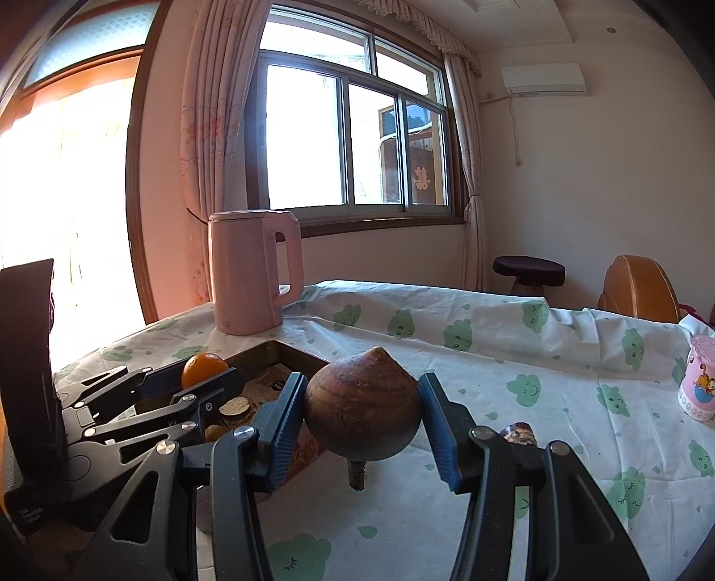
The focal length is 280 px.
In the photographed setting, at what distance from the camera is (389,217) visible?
5.599 feet

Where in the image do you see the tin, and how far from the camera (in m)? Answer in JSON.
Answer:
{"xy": [268, 353], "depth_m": 0.338}

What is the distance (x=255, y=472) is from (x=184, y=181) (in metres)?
1.126

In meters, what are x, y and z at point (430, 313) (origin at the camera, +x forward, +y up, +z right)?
(0.413, -0.009, 0.107)

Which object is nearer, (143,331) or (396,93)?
(143,331)

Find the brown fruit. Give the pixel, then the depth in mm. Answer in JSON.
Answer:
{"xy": [362, 411], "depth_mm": 91}

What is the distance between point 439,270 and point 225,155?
1.740 meters

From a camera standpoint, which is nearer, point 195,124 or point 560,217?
point 195,124

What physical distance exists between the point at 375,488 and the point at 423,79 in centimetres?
282.8

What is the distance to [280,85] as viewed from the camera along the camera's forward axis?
3.489 feet

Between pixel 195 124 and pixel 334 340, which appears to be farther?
pixel 195 124

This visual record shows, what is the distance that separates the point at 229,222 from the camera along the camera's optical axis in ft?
1.323

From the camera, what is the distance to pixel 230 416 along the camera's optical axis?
0.720 ft

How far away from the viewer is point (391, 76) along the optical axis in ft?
5.099

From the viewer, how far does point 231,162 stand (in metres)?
0.898

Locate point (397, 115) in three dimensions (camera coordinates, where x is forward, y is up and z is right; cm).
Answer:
(161.7, 139.6, 26.5)

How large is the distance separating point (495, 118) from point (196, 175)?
2511 mm

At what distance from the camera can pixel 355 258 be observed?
5.057 ft

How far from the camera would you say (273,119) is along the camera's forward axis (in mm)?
1106

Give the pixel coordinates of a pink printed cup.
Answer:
(700, 380)
